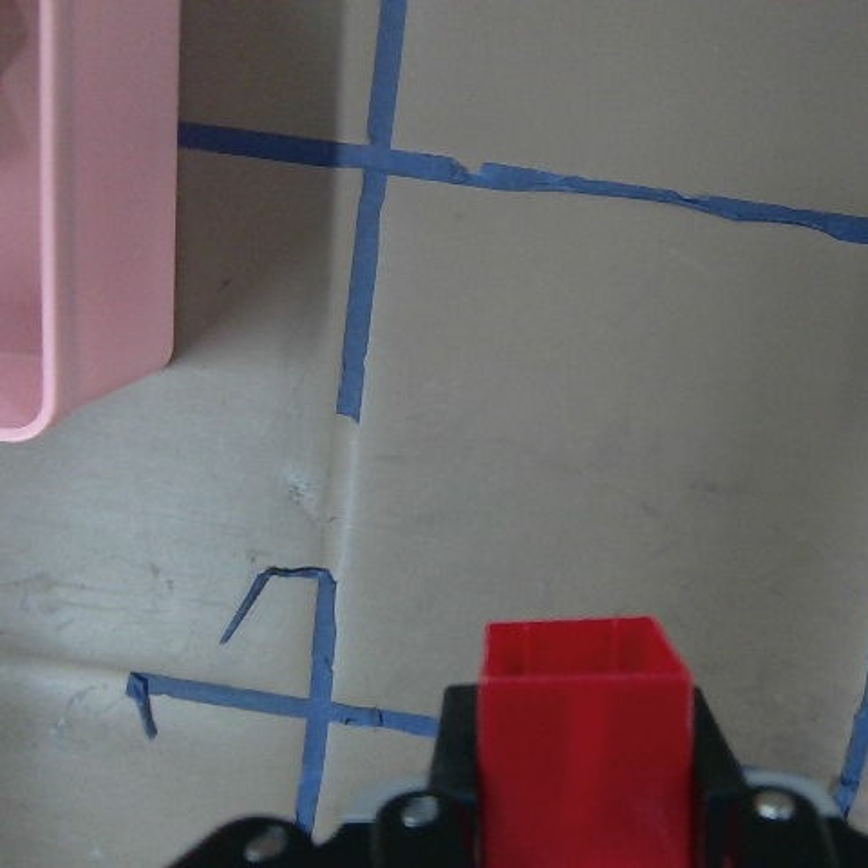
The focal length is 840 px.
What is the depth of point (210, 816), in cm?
38.8
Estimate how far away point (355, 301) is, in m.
0.340
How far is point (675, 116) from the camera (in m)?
0.322
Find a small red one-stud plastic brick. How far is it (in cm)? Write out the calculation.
Pixel: (584, 700)
Edge pixels: (478, 743), (691, 743)
Apparent size = 691 - 478 = 213 px
Physical size ≈ 3.1 cm
Distance = focal length · physical size / apparent size = 840 · 3.1 / 213 = 12.2 cm
